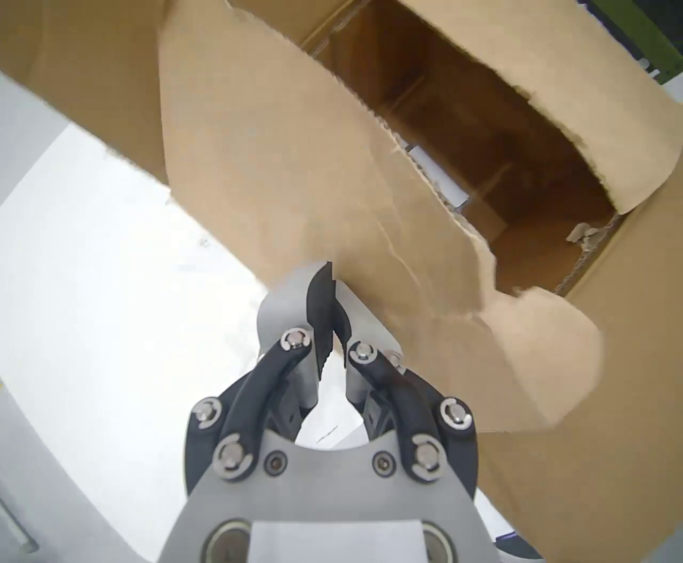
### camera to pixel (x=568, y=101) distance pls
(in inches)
5.7 in

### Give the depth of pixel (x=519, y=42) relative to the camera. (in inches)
6.0 in

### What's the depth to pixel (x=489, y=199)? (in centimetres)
30.9 cm

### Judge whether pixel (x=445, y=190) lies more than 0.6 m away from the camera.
No

